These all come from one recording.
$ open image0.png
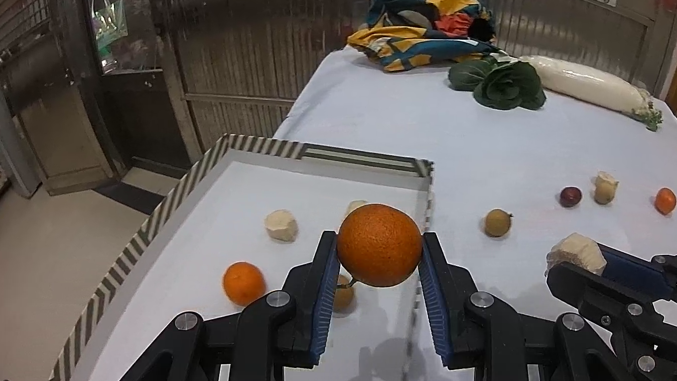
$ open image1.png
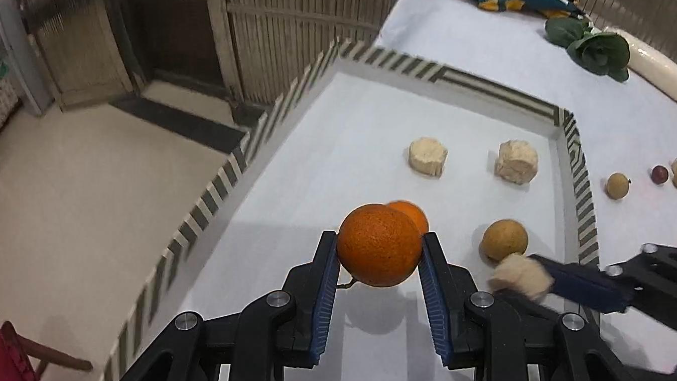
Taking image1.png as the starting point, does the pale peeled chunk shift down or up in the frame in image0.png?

Down.

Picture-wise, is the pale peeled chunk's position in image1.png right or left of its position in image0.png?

Right.

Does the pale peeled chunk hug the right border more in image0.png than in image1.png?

No.

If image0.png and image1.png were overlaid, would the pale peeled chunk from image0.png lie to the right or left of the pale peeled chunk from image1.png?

Left.

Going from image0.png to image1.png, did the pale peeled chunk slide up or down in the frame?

Up.

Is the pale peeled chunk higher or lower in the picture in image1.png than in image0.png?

Higher.

